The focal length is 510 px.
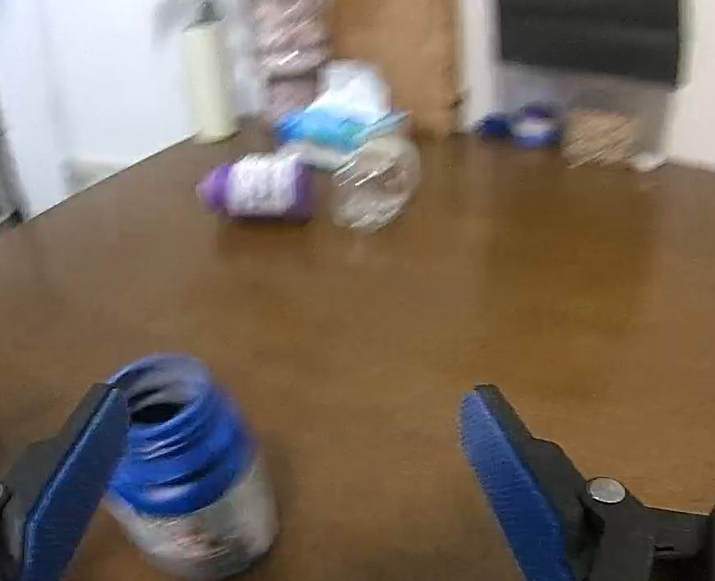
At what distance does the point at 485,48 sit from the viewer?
676 mm

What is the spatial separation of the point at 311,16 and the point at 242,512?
27.98 inches

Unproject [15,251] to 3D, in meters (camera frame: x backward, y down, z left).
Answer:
(-0.469, -0.037, 0.378)

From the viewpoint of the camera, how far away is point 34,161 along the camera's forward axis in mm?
1352

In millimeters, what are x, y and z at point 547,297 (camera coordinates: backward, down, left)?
(-369, 7, -146)

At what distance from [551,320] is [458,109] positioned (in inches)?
18.50

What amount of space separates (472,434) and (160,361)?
4.80 inches

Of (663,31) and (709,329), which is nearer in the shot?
(709,329)

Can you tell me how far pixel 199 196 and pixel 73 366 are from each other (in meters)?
0.294

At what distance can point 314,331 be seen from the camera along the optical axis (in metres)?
0.349

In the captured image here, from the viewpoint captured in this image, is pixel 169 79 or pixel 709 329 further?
pixel 169 79

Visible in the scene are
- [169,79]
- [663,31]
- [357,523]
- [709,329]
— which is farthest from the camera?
[169,79]

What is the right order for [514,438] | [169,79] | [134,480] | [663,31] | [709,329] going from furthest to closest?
[169,79]
[663,31]
[709,329]
[134,480]
[514,438]

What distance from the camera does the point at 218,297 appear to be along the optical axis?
1.271ft

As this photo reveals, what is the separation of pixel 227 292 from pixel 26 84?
1318 millimetres

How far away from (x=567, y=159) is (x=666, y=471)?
0.484 metres

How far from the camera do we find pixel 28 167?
1389 mm

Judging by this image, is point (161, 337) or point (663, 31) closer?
point (161, 337)

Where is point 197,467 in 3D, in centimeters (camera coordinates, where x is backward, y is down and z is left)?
(-16.0, 6.1, 5.3)

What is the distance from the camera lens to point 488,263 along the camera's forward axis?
0.415m

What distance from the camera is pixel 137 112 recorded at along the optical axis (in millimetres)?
1048

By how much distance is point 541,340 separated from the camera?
1.081ft

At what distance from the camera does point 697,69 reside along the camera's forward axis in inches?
21.54
